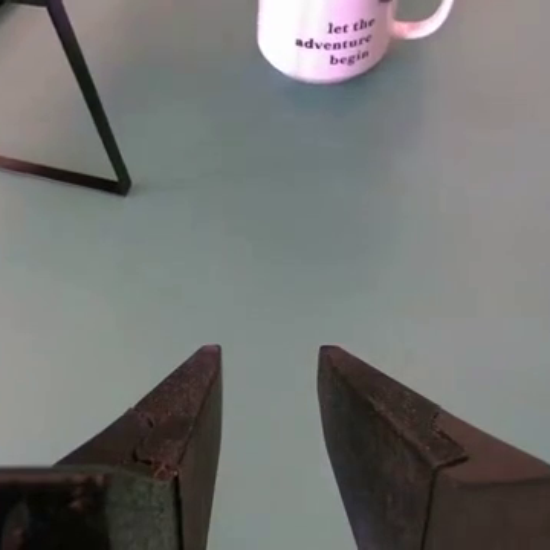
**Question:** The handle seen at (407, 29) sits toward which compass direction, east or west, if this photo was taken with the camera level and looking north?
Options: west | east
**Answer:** east

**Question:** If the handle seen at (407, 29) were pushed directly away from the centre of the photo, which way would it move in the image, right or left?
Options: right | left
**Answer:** right

